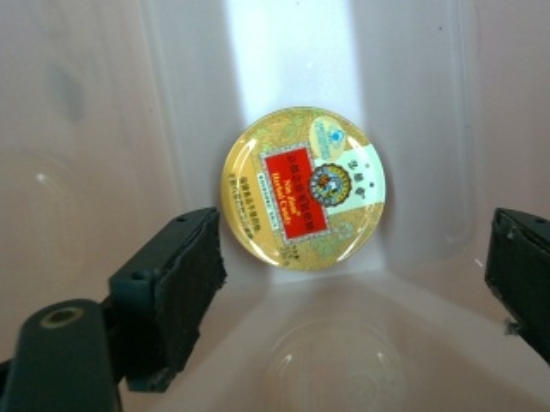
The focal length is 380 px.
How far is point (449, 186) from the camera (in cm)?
18.4
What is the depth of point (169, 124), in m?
0.18
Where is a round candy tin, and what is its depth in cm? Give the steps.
Position in the image: (301, 184)
Endpoints: (222, 188), (384, 188)
Apparent size = 384 - 222 = 162 px
Real size ~ 6.8 cm
Distance = focal length * real size / apparent size = 380 * 6.8 / 162 = 16.0 cm
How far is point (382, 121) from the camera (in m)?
0.18
